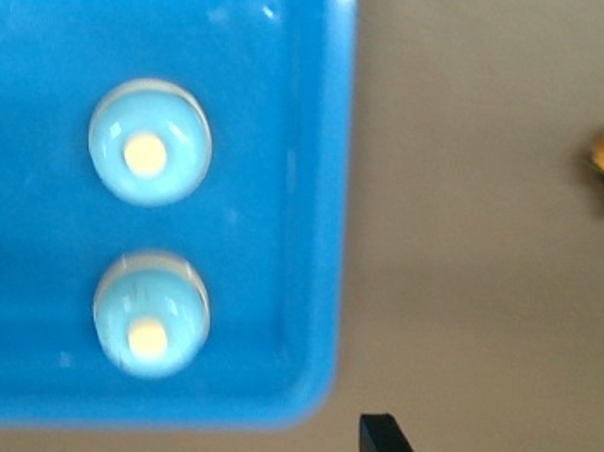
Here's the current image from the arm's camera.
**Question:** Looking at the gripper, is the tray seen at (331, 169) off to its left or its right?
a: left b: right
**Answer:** b: right

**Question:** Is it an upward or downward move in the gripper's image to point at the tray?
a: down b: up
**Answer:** b: up

